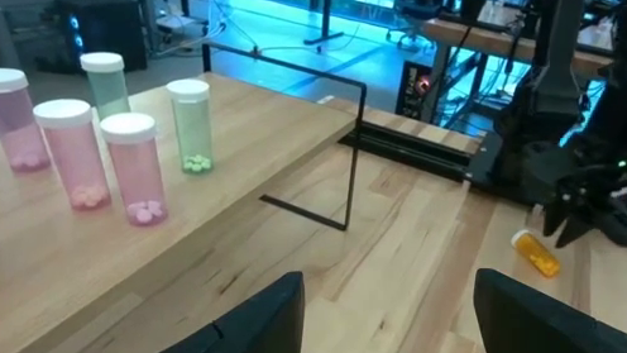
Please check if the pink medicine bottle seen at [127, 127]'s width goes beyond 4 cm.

No.

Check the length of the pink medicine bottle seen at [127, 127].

About 6.6 cm.

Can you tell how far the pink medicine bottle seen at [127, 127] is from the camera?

About 21.4 cm.

